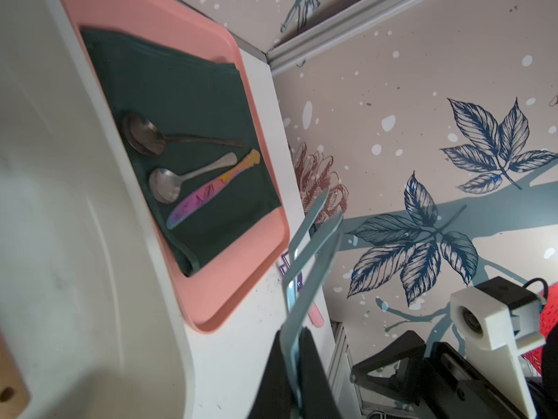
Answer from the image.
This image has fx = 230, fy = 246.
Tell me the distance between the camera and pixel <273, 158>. 499 mm
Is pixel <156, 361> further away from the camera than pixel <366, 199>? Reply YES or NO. NO
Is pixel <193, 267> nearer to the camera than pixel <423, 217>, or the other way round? pixel <193, 267>
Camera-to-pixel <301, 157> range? 655 mm
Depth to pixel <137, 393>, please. 188 mm
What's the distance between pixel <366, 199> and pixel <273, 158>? 272 mm
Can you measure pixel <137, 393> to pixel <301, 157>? 565 mm
